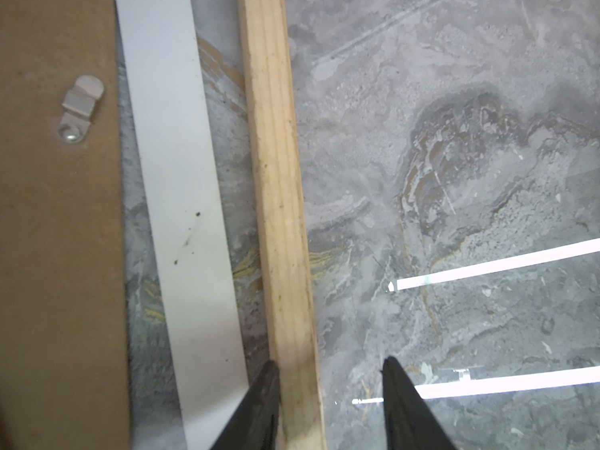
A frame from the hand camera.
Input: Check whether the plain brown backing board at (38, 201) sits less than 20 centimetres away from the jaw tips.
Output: Yes.
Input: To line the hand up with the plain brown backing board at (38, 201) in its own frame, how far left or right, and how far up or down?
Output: Left by 9.4 centimetres / up by 5.3 centimetres.
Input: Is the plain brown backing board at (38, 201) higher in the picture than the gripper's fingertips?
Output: Yes.
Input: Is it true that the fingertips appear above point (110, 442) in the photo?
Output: Yes.
